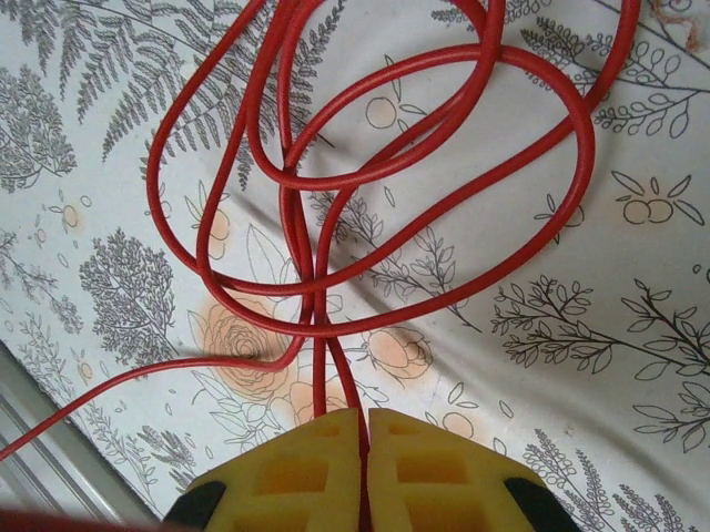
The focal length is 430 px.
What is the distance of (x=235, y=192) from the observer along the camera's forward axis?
137 mm

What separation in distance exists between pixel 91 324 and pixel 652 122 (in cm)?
21.1

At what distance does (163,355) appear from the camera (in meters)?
0.171

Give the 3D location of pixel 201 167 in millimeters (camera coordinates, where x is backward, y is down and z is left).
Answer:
(-141, -32, 51)

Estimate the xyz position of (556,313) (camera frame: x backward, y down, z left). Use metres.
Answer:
(-0.102, 0.011, -0.047)

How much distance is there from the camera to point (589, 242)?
0.315ft

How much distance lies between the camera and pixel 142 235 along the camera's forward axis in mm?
161

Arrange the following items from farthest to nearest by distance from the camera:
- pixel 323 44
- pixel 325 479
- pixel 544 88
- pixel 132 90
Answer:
pixel 132 90
pixel 323 44
pixel 544 88
pixel 325 479

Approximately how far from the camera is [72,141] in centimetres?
16.8

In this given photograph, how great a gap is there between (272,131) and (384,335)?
0.068m

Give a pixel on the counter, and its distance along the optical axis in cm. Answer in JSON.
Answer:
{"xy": [576, 366], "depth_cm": 10.3}

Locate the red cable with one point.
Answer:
[333,255]

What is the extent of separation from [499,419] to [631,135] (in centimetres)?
7.5

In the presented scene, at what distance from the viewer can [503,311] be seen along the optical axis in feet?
0.354

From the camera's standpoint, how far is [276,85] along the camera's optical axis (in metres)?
0.122

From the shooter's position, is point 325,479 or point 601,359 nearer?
point 325,479

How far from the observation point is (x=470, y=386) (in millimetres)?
116

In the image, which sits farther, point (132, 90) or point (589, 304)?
point (132, 90)

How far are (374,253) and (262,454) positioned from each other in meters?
0.057
